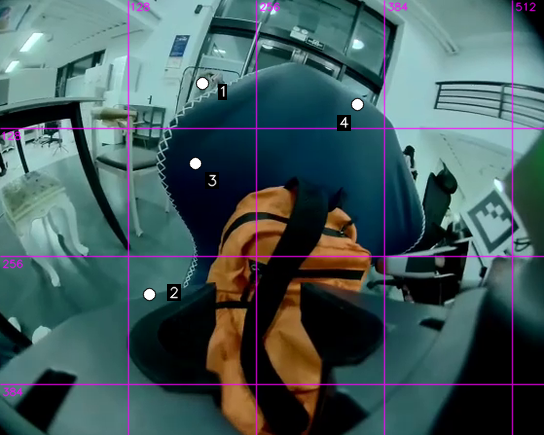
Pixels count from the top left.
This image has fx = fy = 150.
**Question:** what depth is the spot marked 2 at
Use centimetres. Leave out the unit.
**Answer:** 49.1

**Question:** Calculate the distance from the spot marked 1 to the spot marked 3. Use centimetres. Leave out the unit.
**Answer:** 279.0

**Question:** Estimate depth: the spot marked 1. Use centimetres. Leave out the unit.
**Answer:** 168.0

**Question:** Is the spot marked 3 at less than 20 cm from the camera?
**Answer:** yes

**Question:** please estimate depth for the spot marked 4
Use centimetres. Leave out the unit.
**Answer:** 19.5

